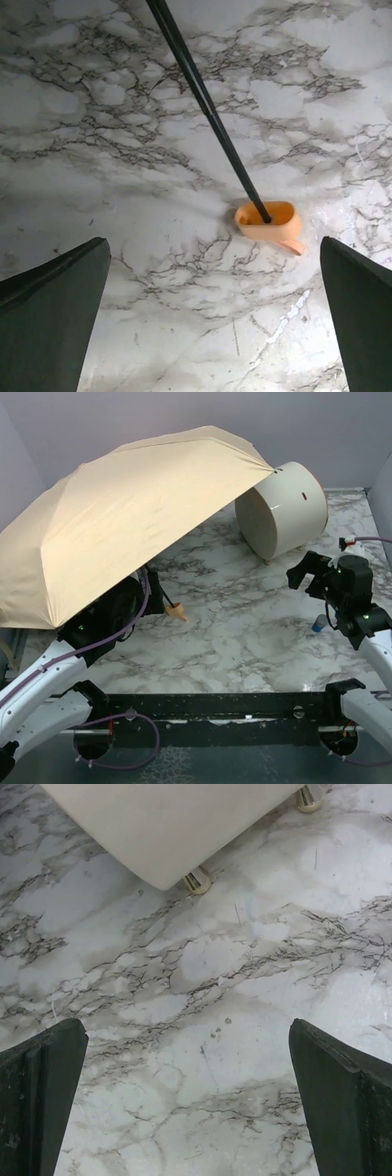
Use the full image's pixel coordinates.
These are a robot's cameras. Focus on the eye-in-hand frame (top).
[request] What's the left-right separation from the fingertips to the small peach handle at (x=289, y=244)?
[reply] Something like 5.9 centimetres to the right.
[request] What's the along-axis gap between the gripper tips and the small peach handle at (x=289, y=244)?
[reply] 9.0 centimetres more.
